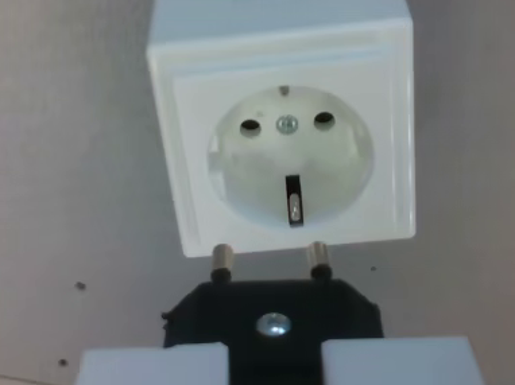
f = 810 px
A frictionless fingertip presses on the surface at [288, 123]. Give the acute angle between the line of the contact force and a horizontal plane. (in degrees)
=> roughly 89 deg
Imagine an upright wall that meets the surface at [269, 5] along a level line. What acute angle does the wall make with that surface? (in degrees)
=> roughly 3 deg
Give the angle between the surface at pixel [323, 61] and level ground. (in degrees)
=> roughly 24 deg
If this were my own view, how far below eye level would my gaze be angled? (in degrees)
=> roughly 57 deg
